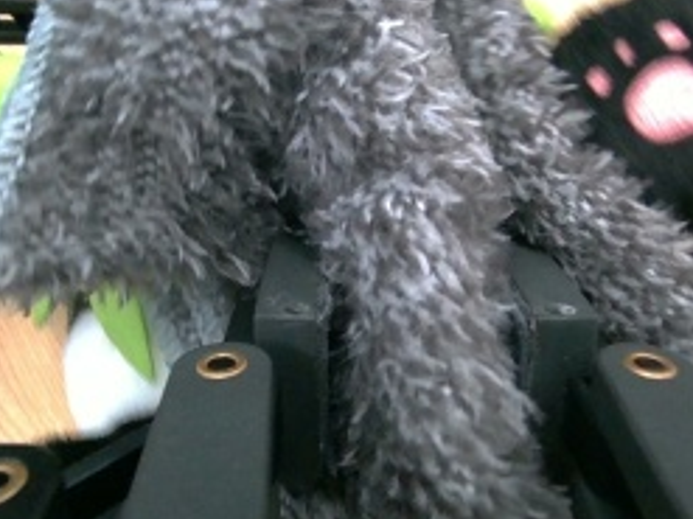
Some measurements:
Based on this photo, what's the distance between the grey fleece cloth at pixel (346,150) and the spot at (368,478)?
0.04 m

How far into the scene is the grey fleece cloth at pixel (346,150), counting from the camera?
0.08 m

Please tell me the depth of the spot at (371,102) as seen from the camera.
0.08 m

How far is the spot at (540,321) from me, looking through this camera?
0.07 m

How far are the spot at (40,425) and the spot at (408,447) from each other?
0.19 m

